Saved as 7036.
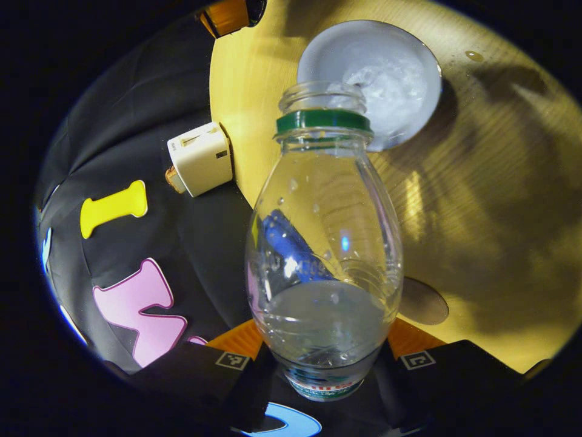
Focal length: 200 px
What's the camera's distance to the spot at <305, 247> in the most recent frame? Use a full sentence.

The photo places the spot at <305, 247> in the most recent frame at a depth of 6.8 cm.

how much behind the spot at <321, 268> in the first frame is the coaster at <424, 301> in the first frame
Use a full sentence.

The front-to-back separation from the spot at <321, 268> in the first frame back to the coaster at <424, 301> in the first frame is 10.0 cm.

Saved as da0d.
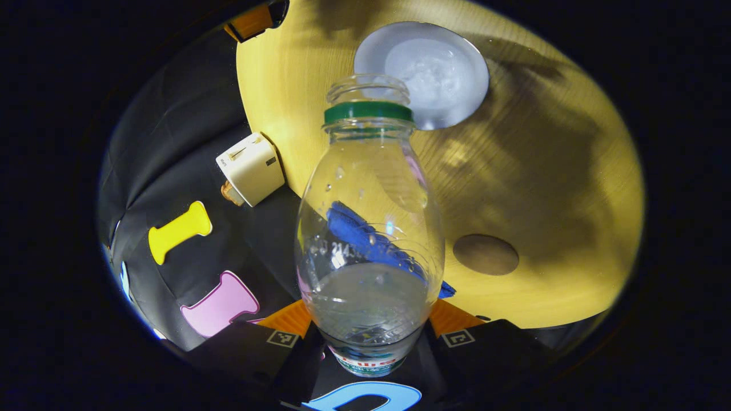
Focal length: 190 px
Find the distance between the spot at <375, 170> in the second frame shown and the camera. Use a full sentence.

The spot at <375, 170> in the second frame shown sits 6.7 cm from the camera.

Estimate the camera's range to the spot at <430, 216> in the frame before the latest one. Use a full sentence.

The spot at <430, 216> in the frame before the latest one sits 12.4 cm from the camera.

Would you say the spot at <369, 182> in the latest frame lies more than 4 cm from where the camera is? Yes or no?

Yes.

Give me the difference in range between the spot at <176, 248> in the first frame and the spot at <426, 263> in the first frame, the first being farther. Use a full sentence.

The distance from the camera to the spot at <176, 248> in the first frame minus the distance to the spot at <426, 263> in the first frame comes out to 31.7 cm.

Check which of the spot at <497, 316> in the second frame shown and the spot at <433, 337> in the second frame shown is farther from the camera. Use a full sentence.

Seen from the camera, of the spot at <497, 316> in the second frame shown and the spot at <433, 337> in the second frame shown the further one is the spot at <497, 316> in the second frame shown.

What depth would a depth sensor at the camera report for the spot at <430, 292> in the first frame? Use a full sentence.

The distance between the lens and the spot at <430, 292> in the first frame is 15.4 cm.

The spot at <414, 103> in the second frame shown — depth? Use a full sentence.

The camera sees the spot at <414, 103> in the second frame shown at a depth of 10.7 cm.

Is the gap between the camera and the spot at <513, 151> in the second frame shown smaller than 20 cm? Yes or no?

Yes.

